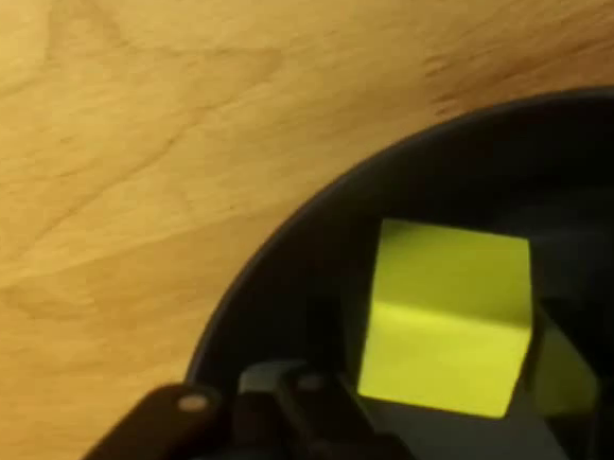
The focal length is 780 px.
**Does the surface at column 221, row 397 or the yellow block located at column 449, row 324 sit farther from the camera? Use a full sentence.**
Of the pair the surface at column 221, row 397 and the yellow block located at column 449, row 324, the one farther out is the yellow block located at column 449, row 324.

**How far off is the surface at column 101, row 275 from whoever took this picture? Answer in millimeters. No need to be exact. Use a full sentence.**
In camera coordinates, the surface at column 101, row 275 has a depth of 232 millimetres.

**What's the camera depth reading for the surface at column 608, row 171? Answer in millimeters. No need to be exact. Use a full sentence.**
Along the camera's viewing axis, the surface at column 608, row 171 is 169 millimetres out.

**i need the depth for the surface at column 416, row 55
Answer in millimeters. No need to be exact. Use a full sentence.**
The distance between the lens and the surface at column 416, row 55 is 198 millimetres.

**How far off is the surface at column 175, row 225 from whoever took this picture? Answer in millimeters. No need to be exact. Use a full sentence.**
The distance between the lens and the surface at column 175, row 225 is 223 millimetres.

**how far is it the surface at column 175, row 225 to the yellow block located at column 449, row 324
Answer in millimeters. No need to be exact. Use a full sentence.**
From the surface at column 175, row 225 to the yellow block located at column 449, row 324 it is 97 millimetres.

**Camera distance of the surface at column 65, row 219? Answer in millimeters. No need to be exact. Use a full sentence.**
The distance from the camera to the surface at column 65, row 219 is 230 millimetres.

